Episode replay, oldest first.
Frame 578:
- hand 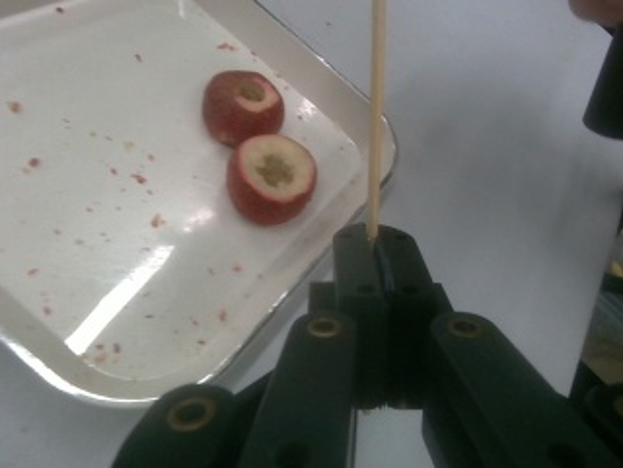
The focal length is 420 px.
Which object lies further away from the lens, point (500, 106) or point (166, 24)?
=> Point (500, 106)
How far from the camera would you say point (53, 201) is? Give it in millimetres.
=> 131 millimetres
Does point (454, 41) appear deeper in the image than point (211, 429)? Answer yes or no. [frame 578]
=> Yes
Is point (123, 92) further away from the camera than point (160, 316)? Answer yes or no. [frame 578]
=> Yes
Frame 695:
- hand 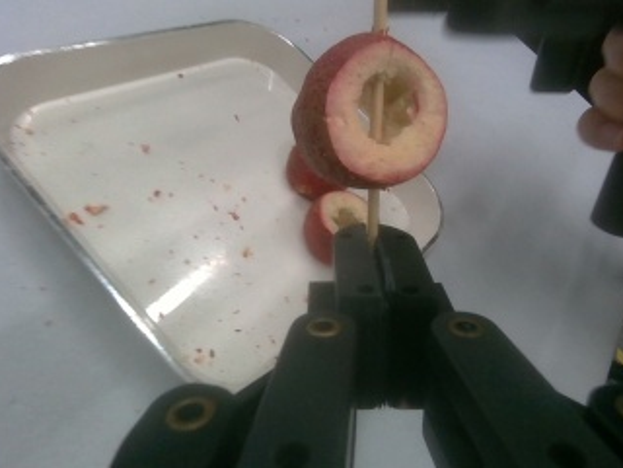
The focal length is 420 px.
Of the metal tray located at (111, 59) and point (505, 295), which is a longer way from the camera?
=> Point (505, 295)
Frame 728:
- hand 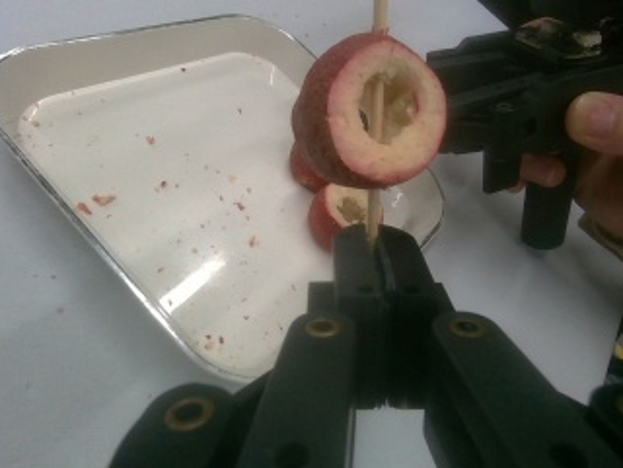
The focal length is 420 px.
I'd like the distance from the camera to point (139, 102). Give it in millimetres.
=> 182 millimetres
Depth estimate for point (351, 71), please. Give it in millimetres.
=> 74 millimetres
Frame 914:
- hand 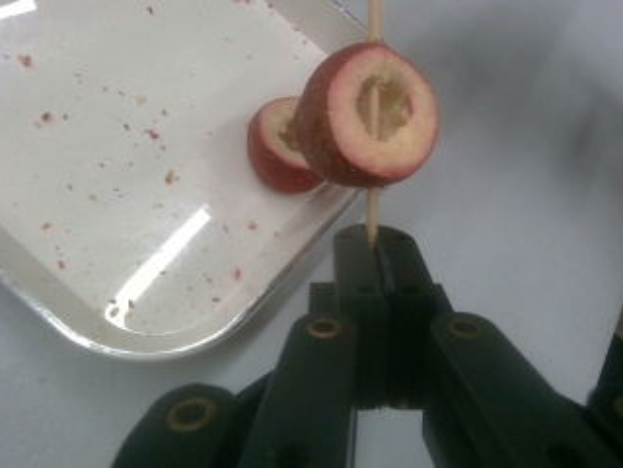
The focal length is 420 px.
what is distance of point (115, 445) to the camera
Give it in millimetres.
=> 106 millimetres
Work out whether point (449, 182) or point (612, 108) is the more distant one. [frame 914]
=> Point (612, 108)
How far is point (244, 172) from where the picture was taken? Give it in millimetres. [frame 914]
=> 145 millimetres
